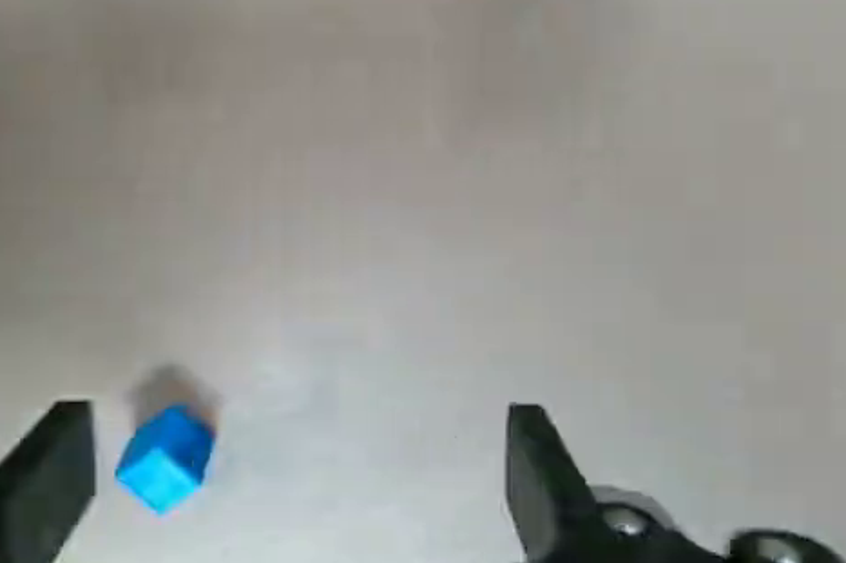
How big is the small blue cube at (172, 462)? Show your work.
Real span ≈ 2.7 cm
Edges: (139, 429), (197, 486)
Apparent span = √((197 - 139)² + (486 - 429)²) = 81 px
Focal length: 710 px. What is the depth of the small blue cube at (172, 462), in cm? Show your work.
Distance from the camera = focal length × real span / apparent span = 710 × 2.7 / 81 = 23.7 cm
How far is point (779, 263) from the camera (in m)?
0.202
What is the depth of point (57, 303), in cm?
21.9
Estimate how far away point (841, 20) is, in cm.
17.8
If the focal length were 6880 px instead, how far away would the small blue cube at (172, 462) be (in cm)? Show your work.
Distance from the camera = focal length × real span / apparent span = 6880 × 2.7 / 81 = 229.3 cm
